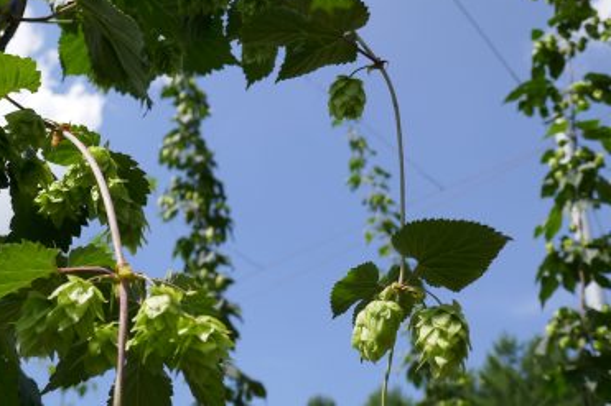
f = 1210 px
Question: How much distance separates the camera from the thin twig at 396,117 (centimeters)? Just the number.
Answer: 74.6

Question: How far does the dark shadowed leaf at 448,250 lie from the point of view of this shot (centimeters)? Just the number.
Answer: 68.3

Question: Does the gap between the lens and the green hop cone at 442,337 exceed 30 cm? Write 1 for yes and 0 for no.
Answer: 1

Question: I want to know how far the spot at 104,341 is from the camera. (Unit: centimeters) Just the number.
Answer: 59.1

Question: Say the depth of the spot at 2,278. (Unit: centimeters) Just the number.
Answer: 61.4

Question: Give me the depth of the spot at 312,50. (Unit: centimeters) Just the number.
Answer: 81.8

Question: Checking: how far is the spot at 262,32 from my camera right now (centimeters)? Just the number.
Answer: 80.5

